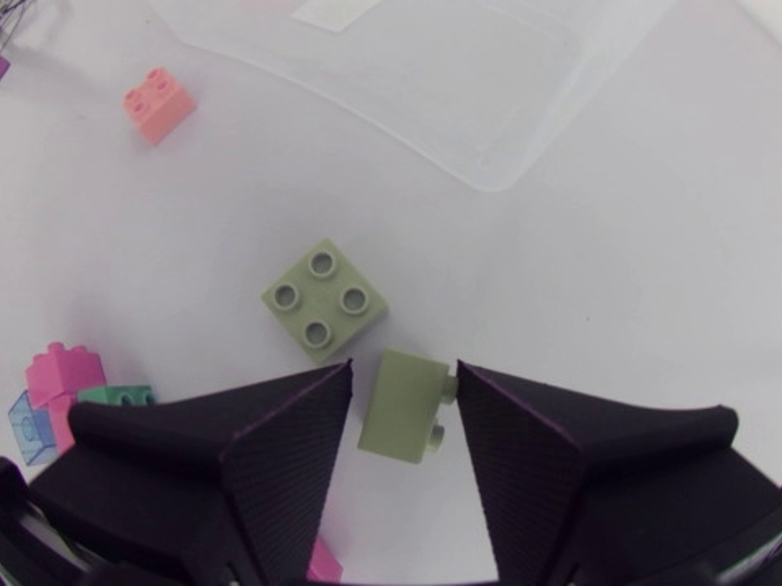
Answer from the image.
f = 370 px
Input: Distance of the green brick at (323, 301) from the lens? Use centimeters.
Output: 11.7 centimeters
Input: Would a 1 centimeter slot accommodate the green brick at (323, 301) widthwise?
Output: no
